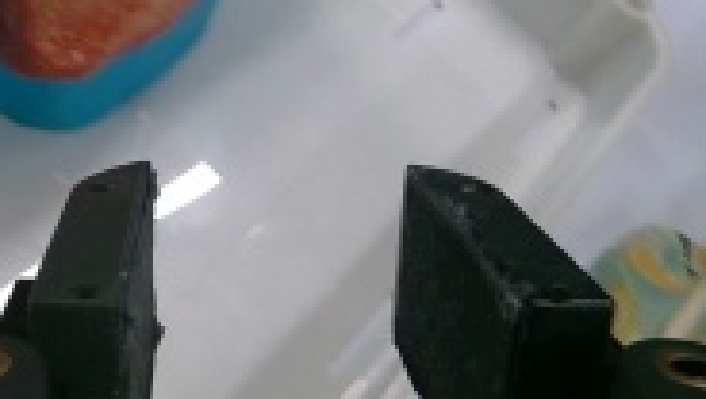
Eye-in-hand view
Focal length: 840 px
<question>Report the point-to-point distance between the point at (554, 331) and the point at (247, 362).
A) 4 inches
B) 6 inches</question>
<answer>B)</answer>
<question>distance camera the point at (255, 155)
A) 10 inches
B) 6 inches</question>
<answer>A)</answer>
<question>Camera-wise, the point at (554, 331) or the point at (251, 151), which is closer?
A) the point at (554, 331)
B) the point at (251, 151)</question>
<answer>A)</answer>
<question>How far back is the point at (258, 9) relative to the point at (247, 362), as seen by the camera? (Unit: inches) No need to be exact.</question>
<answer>3 inches</answer>
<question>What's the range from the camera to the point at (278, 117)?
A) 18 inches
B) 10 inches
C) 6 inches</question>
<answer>B)</answer>
